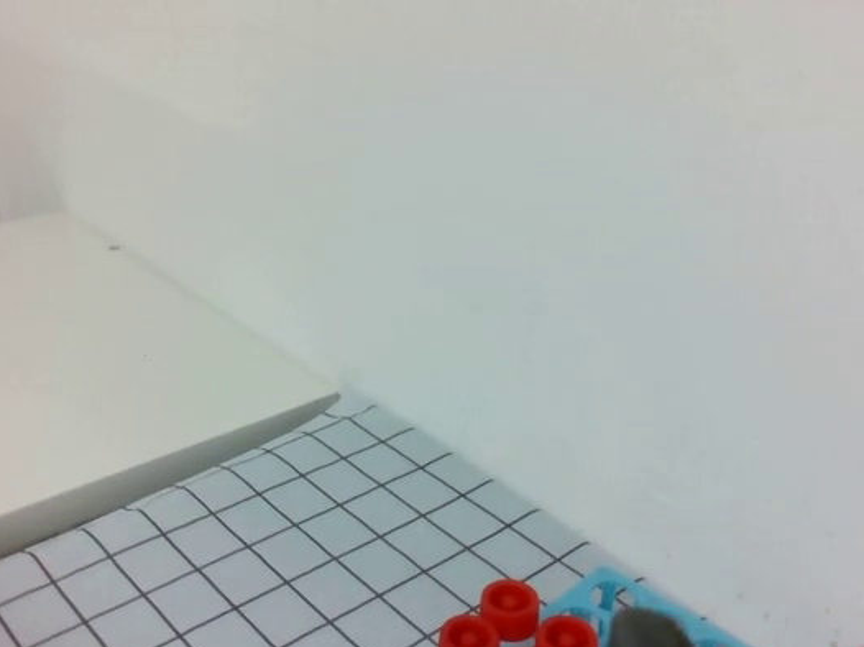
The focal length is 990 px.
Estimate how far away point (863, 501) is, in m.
0.51
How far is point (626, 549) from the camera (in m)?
0.66
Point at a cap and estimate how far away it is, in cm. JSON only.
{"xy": [510, 606], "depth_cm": 49.5}
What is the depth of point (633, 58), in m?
0.53
